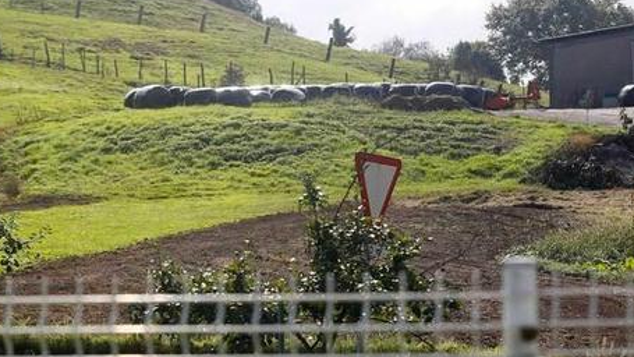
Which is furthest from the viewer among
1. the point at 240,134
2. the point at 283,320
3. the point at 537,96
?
the point at 537,96

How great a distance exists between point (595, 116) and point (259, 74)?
98.0 ft

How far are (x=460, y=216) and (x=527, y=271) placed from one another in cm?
2263

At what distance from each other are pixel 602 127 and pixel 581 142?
18.4 feet

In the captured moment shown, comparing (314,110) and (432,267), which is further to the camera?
(314,110)

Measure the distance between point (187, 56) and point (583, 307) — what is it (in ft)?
194

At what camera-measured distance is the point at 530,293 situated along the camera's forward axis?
342 centimetres

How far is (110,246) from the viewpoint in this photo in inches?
934

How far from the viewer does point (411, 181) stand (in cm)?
3434

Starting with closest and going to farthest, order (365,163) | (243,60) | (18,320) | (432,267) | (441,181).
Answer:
(365,163) < (18,320) < (432,267) < (441,181) < (243,60)

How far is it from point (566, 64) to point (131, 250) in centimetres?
3599

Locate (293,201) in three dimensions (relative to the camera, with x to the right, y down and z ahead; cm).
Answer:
(-52, 50, 3145)

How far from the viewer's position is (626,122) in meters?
36.7

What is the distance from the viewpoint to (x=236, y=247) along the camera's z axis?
22.0 m

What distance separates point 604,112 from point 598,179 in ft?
54.3

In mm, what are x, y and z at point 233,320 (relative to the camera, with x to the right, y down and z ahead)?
(-472, 798, 8101)

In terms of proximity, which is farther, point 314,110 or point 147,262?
point 314,110

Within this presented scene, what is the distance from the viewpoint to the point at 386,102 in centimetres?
4521

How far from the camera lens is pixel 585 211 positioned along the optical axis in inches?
1063

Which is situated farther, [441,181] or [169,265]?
[441,181]

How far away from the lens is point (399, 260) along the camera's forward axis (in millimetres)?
8333

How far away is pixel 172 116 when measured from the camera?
43349 millimetres

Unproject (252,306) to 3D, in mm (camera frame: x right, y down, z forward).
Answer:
(-353, 702, 7910)
